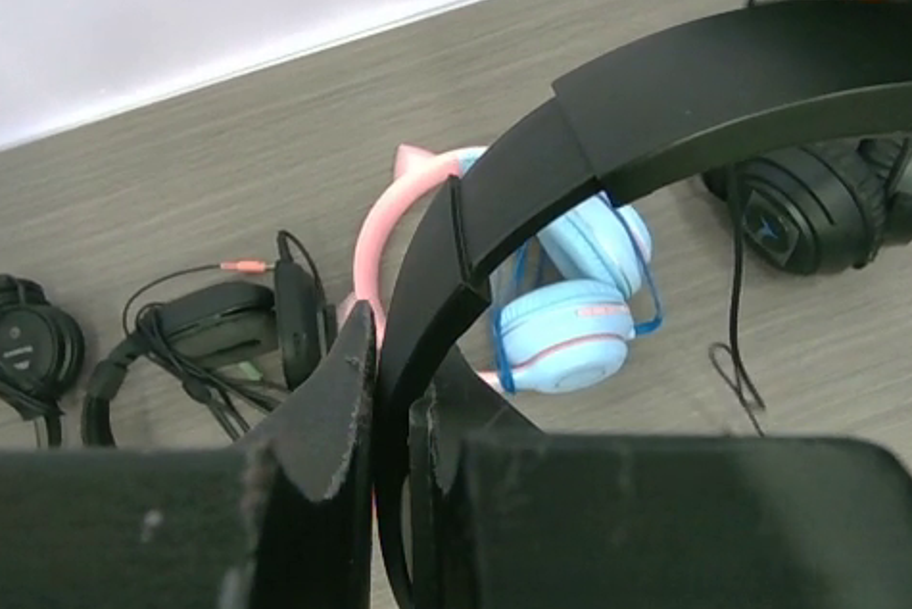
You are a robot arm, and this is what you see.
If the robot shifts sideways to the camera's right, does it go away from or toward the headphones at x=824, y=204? Toward.
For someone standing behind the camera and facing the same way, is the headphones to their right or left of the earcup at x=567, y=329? Right.
